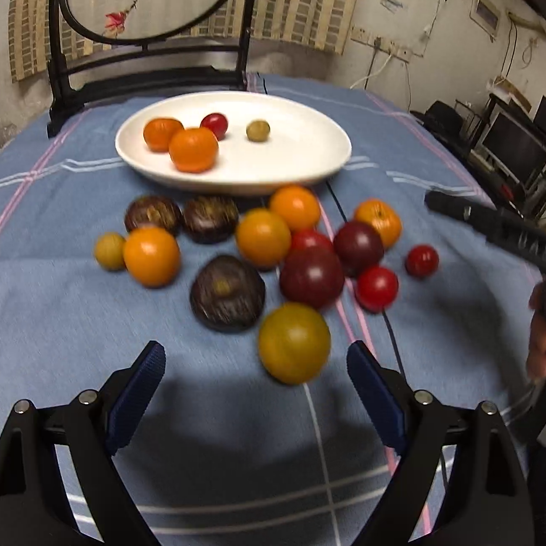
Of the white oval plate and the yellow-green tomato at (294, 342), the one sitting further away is the white oval plate.
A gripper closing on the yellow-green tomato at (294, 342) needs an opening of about 0.036 m.
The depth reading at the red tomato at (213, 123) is 0.238 m.
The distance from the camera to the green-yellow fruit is 0.252 m.
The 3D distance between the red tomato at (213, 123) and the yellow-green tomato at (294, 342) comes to 0.238 m.
